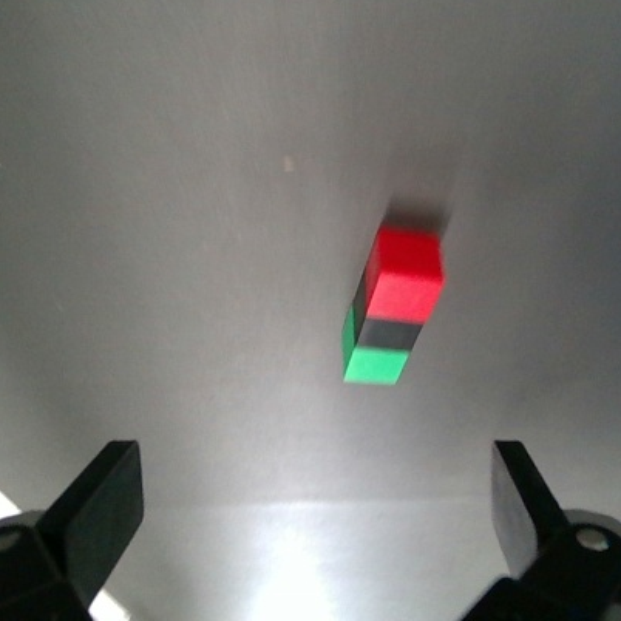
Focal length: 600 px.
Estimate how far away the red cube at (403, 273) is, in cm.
32.7
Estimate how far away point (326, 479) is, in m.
0.581
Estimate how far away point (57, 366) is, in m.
0.416
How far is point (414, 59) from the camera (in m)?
0.253
